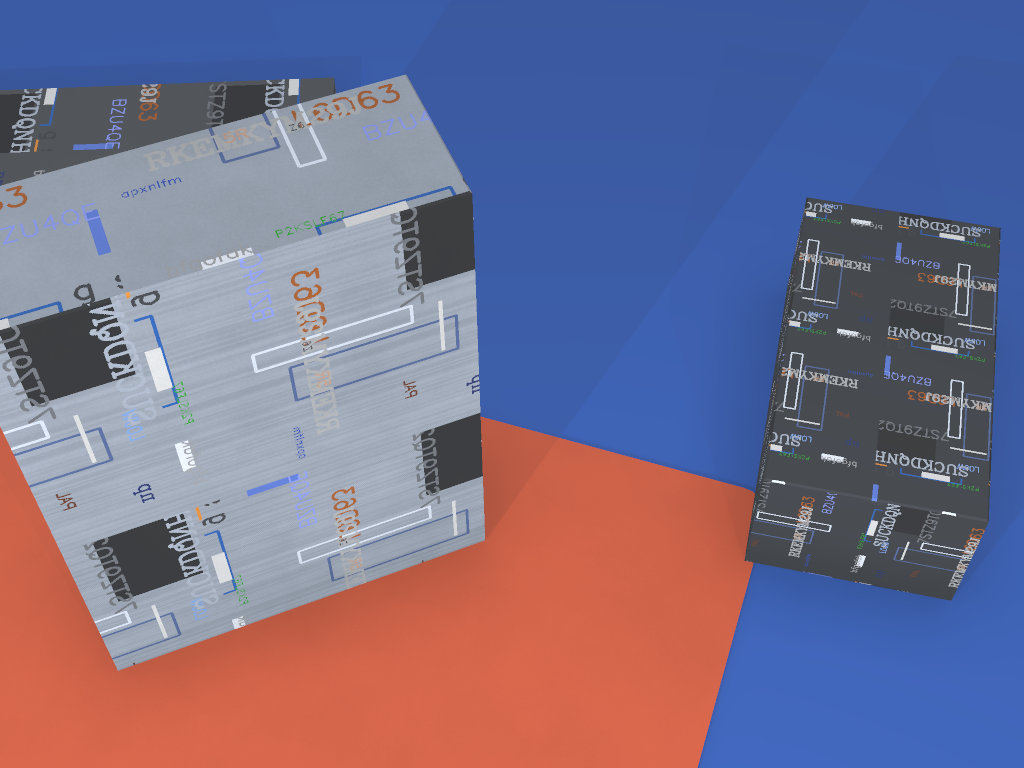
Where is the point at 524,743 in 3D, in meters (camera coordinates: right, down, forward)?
(0.005, 0.146, 0.599)

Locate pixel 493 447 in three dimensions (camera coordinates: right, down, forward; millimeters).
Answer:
(-9, 30, 689)

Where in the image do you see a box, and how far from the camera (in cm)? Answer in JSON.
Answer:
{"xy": [246, 364], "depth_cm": 50.4}

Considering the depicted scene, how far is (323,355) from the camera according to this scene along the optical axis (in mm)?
516

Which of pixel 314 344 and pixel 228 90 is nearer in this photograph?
pixel 314 344

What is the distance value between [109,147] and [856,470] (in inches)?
17.32

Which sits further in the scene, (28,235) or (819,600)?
(819,600)

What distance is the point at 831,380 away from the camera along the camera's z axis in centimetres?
62.9

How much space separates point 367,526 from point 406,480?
3.0cm

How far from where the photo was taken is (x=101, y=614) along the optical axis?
583 millimetres

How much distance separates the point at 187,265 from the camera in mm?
464

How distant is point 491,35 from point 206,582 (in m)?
0.413

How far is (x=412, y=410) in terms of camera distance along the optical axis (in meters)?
0.562

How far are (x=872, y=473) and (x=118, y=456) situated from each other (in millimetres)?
297

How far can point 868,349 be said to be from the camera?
0.639 m

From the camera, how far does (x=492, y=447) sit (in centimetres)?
68.9

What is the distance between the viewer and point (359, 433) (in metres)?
0.559

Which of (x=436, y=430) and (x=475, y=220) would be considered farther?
(x=475, y=220)
